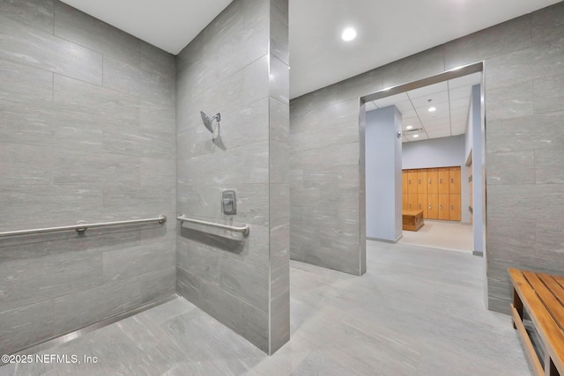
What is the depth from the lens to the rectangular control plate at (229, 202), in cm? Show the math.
Edges: (228, 189), (229, 215)
True size across the line of sight ≈ 21.9 cm
Size in the image = √((229 − 228)² + (215 − 189)²) = 26 px
Focal length ≈ 210 px
Depth = focal length × true size / size in the image = 210 × 21.9 / 26 = 176.9 cm
